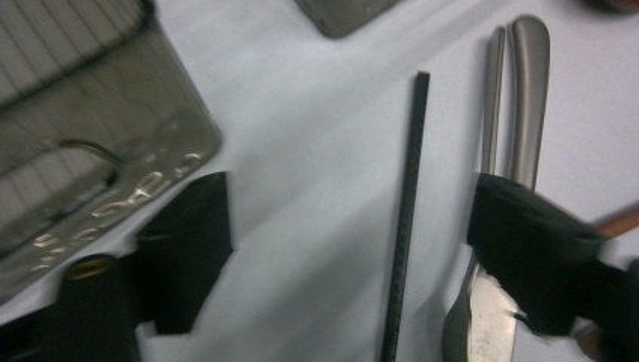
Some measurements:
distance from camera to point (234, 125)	0.149 m
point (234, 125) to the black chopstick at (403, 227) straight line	0.087 m
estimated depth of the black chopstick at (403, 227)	0.138 m
